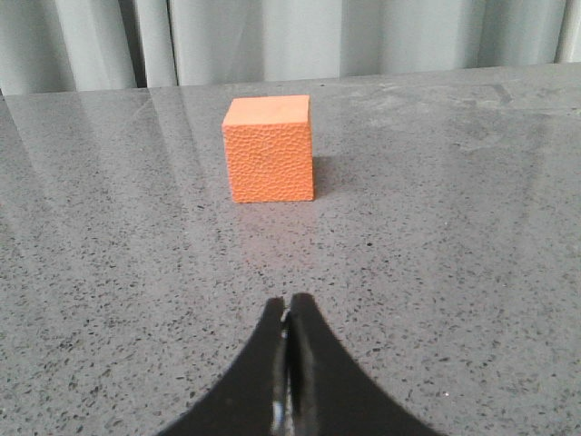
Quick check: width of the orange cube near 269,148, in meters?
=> 0.059 m.
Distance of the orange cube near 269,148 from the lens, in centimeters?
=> 30.1 cm.
